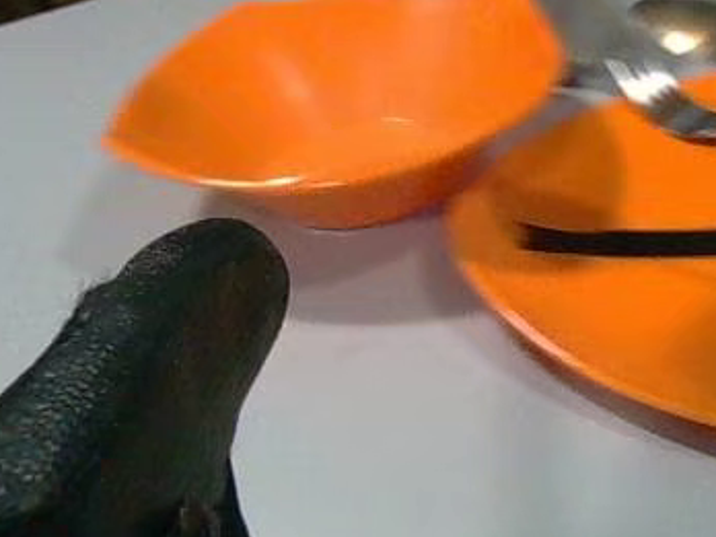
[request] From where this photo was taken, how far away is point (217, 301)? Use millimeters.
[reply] 85 millimeters
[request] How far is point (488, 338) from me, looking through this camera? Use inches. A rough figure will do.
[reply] 11 inches
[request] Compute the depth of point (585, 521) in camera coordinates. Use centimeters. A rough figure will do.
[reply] 21 centimeters
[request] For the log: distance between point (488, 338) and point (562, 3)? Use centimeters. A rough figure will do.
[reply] 18 centimeters
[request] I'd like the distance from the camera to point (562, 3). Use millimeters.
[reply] 367 millimeters
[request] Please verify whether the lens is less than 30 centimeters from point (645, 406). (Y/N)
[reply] Y
